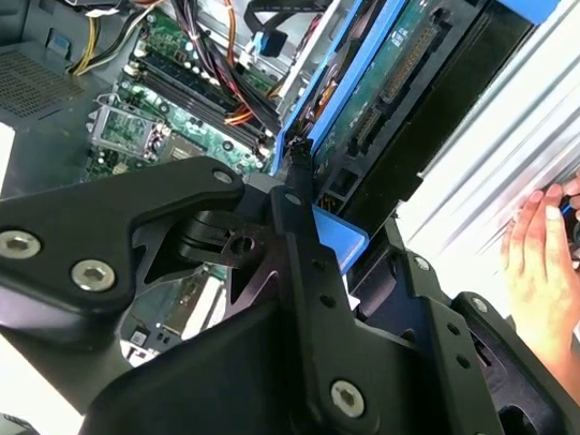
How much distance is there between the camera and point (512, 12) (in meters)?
0.098

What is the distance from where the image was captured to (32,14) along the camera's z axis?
425 mm

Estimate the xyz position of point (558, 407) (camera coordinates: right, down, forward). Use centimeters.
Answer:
(5.6, 4.0, 8.6)

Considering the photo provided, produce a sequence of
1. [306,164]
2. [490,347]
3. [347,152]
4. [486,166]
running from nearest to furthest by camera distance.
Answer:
[490,347] < [347,152] < [306,164] < [486,166]

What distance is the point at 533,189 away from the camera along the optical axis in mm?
452

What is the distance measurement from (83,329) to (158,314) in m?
0.409

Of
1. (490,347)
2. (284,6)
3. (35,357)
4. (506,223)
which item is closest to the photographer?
(35,357)

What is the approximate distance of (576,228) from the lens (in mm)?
419

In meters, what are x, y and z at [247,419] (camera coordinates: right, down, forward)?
(-0.006, 0.029, 0.061)

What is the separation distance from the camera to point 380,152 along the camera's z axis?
0.123 meters

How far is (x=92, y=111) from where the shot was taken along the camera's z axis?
0.428 m

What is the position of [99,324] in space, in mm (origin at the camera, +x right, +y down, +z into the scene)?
(-28, 16, 64)

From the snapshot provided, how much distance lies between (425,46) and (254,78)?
33.6 cm

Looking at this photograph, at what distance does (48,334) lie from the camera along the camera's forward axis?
0.064 m

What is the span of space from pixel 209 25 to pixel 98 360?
405 millimetres

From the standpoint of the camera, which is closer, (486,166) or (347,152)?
(347,152)

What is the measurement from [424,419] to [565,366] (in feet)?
1.845

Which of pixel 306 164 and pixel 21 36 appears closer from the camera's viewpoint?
pixel 306 164

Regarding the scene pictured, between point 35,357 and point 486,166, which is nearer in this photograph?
point 35,357

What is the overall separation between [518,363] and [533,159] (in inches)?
15.99

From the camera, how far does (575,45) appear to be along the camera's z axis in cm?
38.1

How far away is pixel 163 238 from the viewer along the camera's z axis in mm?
97

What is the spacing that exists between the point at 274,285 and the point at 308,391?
0.103 feet
